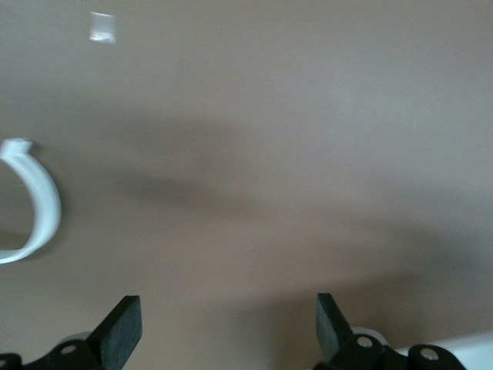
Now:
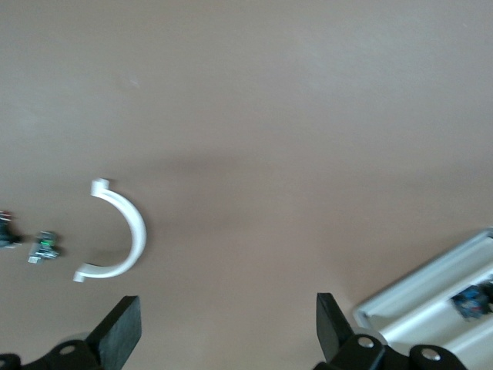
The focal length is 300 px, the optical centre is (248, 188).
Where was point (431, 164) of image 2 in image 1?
[414, 272]
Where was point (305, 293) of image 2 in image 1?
[221, 358]
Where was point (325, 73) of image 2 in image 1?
[344, 126]
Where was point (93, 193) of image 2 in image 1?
[1, 155]
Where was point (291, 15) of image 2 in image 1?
[333, 41]
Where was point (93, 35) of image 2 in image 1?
out of view
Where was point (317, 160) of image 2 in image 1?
[294, 221]
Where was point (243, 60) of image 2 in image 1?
[254, 69]
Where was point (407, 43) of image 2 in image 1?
[447, 132]
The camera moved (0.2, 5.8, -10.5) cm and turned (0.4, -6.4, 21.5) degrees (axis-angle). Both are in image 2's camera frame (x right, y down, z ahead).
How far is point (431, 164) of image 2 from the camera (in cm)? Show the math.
In image 1: (414, 272)
Lens distortion: small
Corrected for the turn = (414, 272) rotated by (-0.4, 6.4, -21.5) degrees = (482, 202)
Parallax in x = 482 - 431 = 51 px
Pixels from centre = 482 - 248 = 234 px
Depth = (focal length · move right - pixels from centre · move ahead) / parallax = (300 · 0.2 - 234 · (-10.5)) / 51 = (60 - (-2457)) / 51 = 2517 / 51 = 49.4 cm
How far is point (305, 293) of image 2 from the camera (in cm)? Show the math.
In image 1: (221, 358)
Lens distortion: small
Corrected for the turn = (221, 358) rotated by (-0.4, 6.4, -21.5) degrees = (319, 354)
Parallax in y = 354 - 293 = 61 px
Pixels from centre = 354 - 188 = 166 px
Depth = (focal length · move down - pixels from centre · move ahead) / parallax = (300 · 5.8 - 166 · (-10.5)) / 61 = (1740 - (-1743)) / 61 = 3483 / 61 = 57.1 cm
